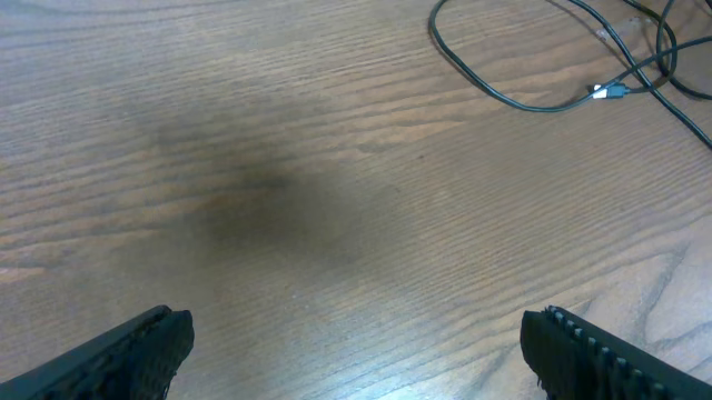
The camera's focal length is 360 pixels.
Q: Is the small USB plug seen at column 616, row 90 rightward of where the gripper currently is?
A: Yes.
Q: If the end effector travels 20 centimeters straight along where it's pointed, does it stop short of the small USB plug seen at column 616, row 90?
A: Yes.
